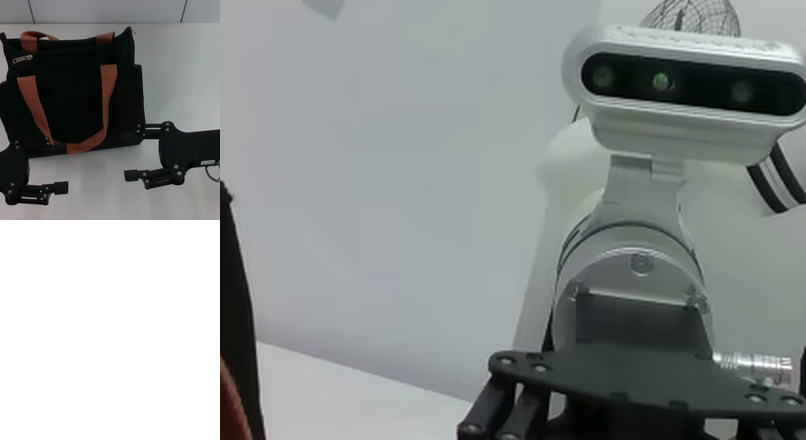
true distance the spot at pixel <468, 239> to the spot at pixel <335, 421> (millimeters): 187
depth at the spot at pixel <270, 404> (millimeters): 781
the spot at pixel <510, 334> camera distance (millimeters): 903
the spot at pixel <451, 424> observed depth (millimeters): 835
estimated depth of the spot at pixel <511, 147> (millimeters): 884
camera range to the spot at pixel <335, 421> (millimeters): 779
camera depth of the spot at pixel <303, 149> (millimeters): 890
